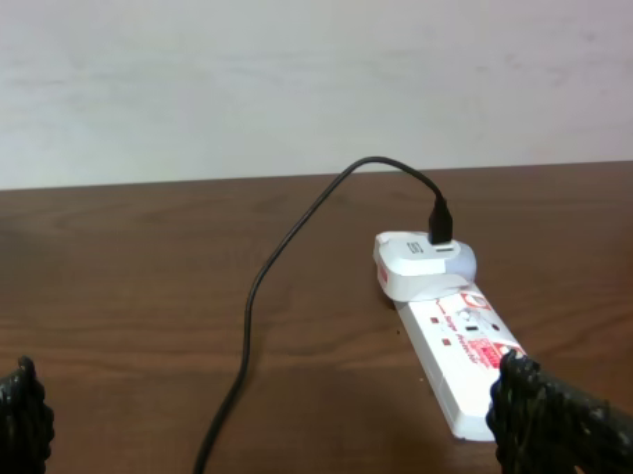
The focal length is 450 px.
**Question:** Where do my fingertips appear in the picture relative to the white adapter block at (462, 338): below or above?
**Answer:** The fingertips appear below the white adapter block at (462, 338) in the picture.

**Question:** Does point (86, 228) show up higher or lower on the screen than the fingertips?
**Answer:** In the image, point (86, 228) appears higher than the fingertips.

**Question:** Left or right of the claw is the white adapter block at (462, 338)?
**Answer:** To center on the white adapter block at (462, 338), the arm must translate right.

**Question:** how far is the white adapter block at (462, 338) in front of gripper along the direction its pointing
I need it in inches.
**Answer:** For the fingertips to be even with the white adapter block at (462, 338), the arm must advance 6.9 in.

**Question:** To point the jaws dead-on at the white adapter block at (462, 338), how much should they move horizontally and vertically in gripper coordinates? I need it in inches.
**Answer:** The in-plane displacement from the gripper axis to the white adapter block at (462, 338) amounts to 5.2 in right and 4.2 in down.

